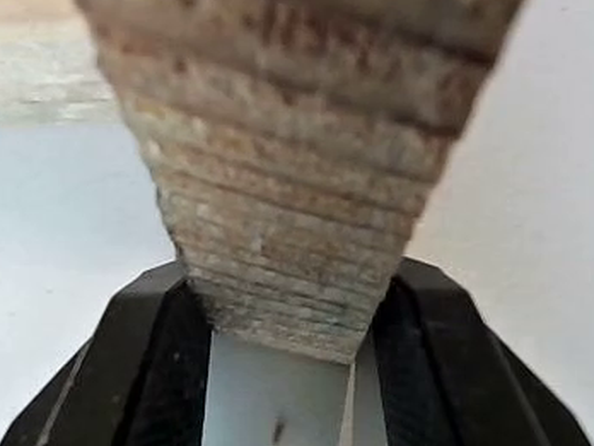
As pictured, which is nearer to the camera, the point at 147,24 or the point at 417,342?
the point at 147,24

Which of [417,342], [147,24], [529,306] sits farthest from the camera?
[529,306]

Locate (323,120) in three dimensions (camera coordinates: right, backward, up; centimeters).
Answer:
(0.2, -4.8, 1.0)

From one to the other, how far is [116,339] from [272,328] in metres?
0.030

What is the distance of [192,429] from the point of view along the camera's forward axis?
0.252ft

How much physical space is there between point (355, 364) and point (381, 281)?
0.034 meters

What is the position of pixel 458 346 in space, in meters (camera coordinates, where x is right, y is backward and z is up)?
(0.020, -0.064, -0.015)

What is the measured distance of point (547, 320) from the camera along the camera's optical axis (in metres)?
0.100

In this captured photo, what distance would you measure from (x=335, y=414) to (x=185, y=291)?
0.036 m

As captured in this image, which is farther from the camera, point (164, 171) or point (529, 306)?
point (529, 306)

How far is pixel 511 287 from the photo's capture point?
0.103 meters

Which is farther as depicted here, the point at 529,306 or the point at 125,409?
the point at 529,306

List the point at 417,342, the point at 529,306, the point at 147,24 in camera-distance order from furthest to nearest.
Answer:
the point at 529,306 → the point at 417,342 → the point at 147,24

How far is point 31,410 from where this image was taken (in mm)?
59

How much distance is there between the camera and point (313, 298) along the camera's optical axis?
0.075 m

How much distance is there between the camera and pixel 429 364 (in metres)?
0.063

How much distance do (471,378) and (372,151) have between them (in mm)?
30

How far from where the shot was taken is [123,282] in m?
0.103

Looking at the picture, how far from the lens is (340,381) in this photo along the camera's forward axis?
0.306 feet

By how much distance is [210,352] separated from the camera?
0.302 ft

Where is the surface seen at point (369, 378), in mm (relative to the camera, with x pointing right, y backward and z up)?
(13, -94, -28)
